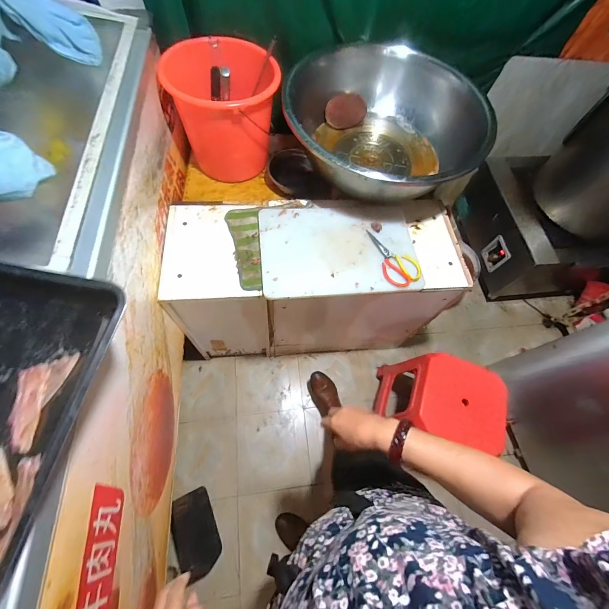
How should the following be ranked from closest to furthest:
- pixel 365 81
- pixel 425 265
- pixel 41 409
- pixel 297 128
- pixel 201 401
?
pixel 41 409, pixel 297 128, pixel 425 265, pixel 365 81, pixel 201 401

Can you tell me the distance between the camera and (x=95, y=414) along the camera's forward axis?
1.742ft

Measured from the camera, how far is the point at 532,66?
57.49 inches

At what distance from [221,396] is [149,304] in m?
0.76

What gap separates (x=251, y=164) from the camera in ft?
4.01

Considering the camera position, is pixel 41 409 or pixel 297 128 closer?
pixel 41 409

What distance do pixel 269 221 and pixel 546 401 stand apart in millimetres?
1305

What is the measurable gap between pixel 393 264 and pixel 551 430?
1.00 meters

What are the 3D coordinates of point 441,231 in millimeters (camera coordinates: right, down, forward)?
(480, -257, 1033)

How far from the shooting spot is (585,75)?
4.435ft

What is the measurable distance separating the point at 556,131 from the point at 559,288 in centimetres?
84.3

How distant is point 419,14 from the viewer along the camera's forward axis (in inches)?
44.61

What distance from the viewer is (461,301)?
1.71 m

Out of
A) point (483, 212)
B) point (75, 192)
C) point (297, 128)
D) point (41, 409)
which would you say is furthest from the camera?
point (483, 212)

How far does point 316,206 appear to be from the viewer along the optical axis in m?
1.04

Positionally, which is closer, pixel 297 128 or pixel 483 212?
pixel 297 128

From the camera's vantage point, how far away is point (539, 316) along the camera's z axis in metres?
1.66

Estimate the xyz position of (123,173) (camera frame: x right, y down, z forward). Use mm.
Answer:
(-421, -305, 687)

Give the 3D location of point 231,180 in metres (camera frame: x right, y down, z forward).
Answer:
(-0.315, -0.536, 1.275)

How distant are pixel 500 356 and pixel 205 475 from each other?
1577 millimetres

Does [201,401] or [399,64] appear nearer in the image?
[399,64]

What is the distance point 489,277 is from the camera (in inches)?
65.32

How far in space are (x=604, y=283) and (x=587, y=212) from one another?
1.372 feet
